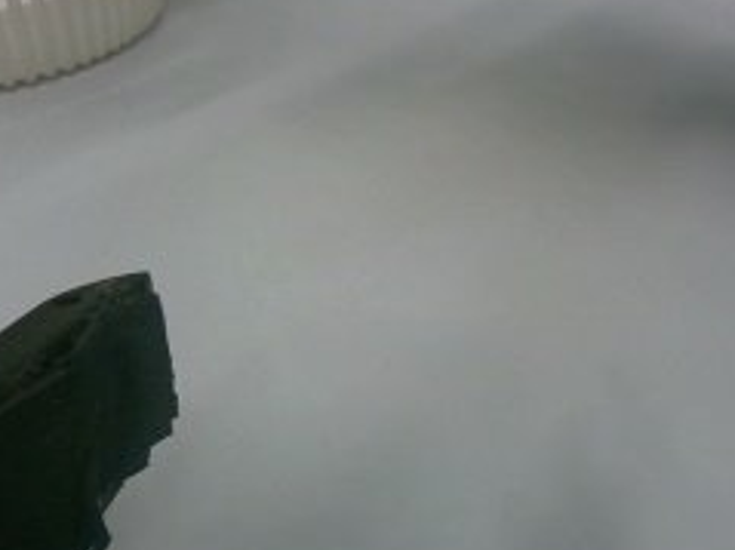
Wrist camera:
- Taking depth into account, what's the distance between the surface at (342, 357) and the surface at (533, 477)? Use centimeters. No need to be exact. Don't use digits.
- six centimetres
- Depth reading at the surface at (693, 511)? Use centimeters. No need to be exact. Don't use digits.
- sixteen centimetres
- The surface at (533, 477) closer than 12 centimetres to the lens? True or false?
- false
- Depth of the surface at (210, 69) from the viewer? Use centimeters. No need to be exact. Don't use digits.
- twenty-eight centimetres
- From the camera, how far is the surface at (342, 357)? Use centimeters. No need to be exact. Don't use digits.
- eighteen centimetres
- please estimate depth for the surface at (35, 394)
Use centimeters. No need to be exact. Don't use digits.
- seven centimetres
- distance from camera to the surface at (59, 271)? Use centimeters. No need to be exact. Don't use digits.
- nineteen centimetres
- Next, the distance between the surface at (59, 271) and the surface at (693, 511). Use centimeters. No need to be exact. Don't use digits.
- eighteen centimetres
